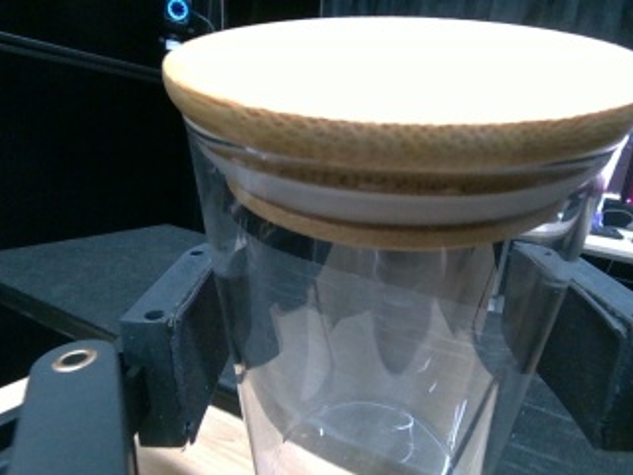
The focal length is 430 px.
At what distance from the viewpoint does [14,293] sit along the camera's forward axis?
282 millimetres

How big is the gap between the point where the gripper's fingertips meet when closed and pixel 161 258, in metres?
0.29

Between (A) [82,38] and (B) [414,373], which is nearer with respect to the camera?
(B) [414,373]

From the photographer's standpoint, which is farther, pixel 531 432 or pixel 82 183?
pixel 82 183

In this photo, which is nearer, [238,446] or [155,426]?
[155,426]

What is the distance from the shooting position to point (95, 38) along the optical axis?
3.841 feet

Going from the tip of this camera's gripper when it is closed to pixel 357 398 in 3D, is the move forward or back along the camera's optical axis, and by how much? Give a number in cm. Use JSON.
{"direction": "back", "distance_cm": 4.8}

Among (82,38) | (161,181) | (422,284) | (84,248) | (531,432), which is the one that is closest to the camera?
(422,284)

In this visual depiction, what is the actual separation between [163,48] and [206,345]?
1.48 m

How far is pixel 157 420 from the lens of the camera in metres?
0.07

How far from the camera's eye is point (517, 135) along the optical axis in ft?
0.13

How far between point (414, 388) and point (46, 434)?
0.05 meters

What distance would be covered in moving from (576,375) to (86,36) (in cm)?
136.6

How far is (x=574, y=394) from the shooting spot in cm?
7.7

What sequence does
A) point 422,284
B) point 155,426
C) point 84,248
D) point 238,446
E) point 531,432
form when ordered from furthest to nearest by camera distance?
point 238,446
point 84,248
point 531,432
point 155,426
point 422,284

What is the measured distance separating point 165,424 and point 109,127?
1352 mm

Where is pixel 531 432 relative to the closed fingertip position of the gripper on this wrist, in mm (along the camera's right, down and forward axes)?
(84, 83, 79)

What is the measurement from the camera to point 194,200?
1.59 meters

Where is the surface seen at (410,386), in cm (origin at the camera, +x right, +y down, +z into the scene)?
(1.4, 2.2, 6.1)

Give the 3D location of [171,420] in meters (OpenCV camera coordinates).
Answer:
(-0.024, 0.030, 0.072)

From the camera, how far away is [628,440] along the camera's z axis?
0.07 meters

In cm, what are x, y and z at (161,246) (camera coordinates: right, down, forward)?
(-14.2, 0.8, 40.2)

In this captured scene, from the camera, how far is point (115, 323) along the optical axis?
0.25 meters

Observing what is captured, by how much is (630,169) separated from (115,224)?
1.74m

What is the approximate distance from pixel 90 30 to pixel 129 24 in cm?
12.5

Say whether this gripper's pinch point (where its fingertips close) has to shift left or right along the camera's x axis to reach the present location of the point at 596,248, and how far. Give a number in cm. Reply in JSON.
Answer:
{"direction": "right", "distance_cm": 83.5}

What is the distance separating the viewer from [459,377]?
0.06 metres
